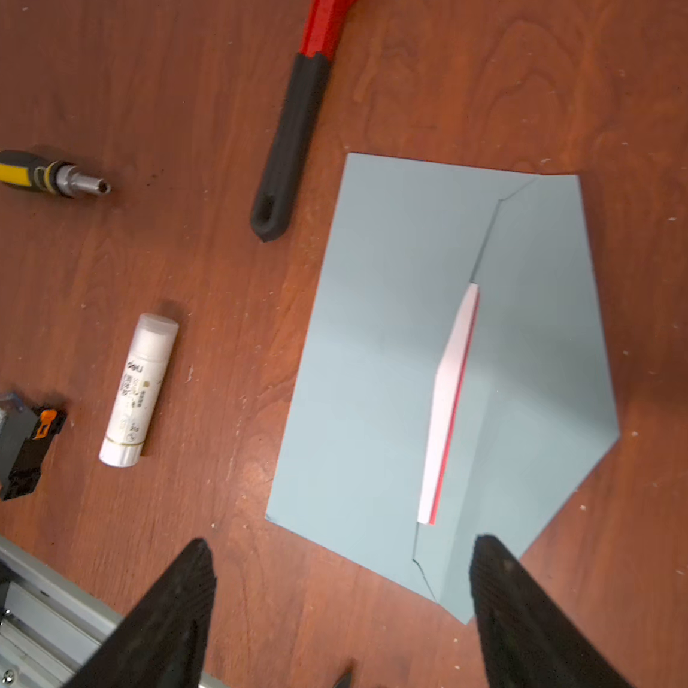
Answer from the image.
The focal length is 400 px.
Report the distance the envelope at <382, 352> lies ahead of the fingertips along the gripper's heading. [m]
0.14 m
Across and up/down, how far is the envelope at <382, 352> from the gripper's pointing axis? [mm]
right 27 mm; down 31 mm
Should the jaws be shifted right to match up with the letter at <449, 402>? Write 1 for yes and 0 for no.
1
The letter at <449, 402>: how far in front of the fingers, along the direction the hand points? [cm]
12 cm
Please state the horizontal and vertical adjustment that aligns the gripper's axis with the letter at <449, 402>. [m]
right 0.06 m; down 0.05 m
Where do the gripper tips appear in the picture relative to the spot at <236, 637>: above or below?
above
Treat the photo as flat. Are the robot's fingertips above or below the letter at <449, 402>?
below
